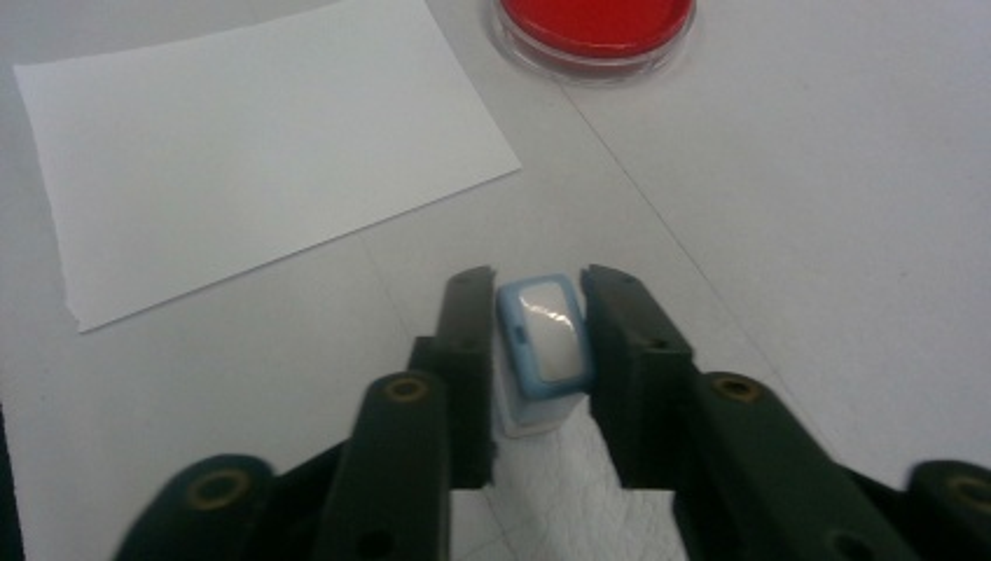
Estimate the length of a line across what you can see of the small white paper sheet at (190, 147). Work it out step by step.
Physical span ≈ 14.7 cm
Edges: (49, 200), (450, 50)
Apparent span = √((450 − 49)² + (200 − 50)²) = 428 px
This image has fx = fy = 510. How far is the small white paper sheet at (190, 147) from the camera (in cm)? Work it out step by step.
Depth = focal length × physical span ÷ apparent span = 510 × 14.7 ÷ 428 = 17.5 cm
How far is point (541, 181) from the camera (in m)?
0.176
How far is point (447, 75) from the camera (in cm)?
19.3
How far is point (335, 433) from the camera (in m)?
0.140
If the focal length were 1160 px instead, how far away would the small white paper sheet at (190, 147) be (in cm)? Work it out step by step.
Depth = focal length × physical span ÷ apparent span = 1160 × 14.7 ÷ 428 = 39.8 cm
